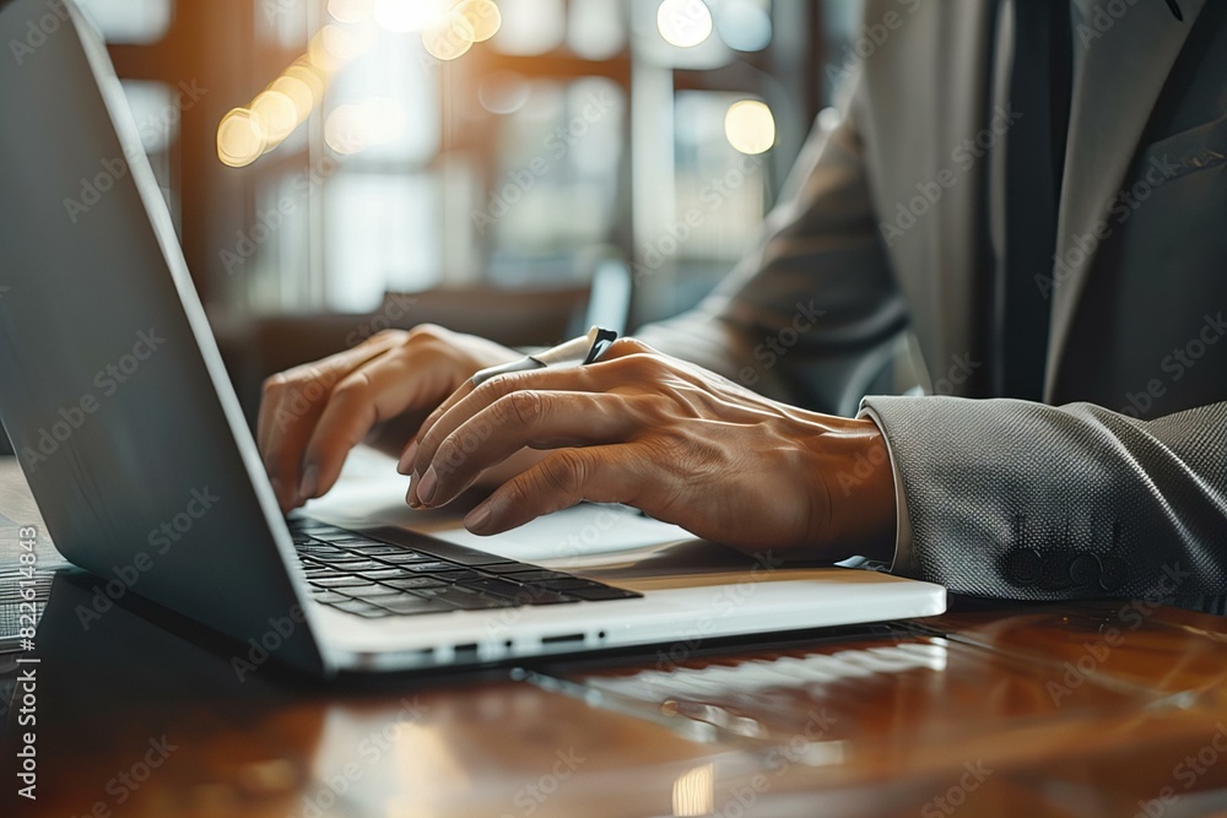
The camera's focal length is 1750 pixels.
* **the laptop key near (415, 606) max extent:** 0.022 m.
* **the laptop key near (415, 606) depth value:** 0.515 m.
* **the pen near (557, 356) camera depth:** 0.681 m.
